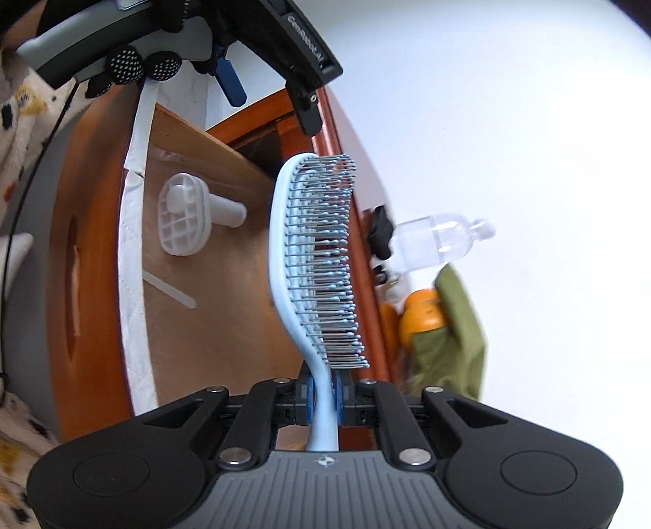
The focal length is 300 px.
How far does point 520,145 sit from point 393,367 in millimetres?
702

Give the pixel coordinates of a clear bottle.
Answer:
(435, 241)

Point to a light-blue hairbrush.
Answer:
[315, 260]

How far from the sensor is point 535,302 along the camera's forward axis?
543 mm

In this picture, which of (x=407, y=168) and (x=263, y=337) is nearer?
(x=263, y=337)

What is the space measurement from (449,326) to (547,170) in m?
0.61

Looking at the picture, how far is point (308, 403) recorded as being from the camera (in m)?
0.09

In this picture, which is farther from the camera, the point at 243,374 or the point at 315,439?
the point at 243,374

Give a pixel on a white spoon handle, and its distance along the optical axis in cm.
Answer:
(171, 290), 27.8 cm

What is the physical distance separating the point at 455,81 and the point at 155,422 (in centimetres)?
96.5

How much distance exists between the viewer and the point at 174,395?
0.25m

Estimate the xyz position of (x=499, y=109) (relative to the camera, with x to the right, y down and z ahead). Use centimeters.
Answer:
(49.4, -49.2, 58.6)

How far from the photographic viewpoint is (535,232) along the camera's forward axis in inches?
21.69

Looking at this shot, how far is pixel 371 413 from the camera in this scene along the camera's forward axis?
8.8cm

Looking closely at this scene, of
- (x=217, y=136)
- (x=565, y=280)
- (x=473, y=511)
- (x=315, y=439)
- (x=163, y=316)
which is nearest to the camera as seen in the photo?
(x=473, y=511)

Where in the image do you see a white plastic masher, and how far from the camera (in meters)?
(190, 212), 0.263 meters

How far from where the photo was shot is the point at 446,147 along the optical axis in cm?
64.6

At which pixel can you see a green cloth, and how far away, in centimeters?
[456, 345], 26.4 centimeters

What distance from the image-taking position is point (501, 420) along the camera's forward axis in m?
0.06

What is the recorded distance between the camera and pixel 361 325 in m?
0.25

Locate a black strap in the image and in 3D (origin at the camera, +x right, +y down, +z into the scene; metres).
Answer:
(380,235), at (0.058, -0.051, 0.274)

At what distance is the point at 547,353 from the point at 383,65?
37.01 inches

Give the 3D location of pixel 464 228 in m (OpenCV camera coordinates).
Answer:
(0.185, -0.077, 0.341)
